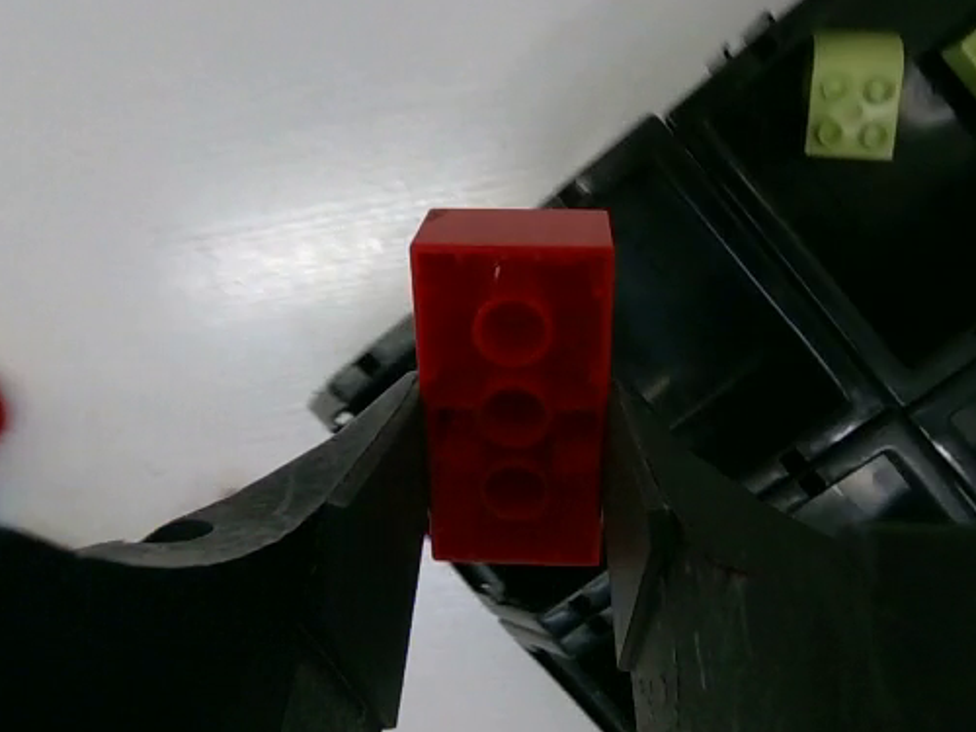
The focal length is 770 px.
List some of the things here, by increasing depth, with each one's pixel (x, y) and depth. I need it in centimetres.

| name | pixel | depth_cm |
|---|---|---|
| red toy block | [514, 307] | 13.1 |
| black plastic tray | [391, 356] | 25.7 |
| green toy brick | [855, 88] | 27.7 |
| black plastic tray | [709, 328] | 30.5 |

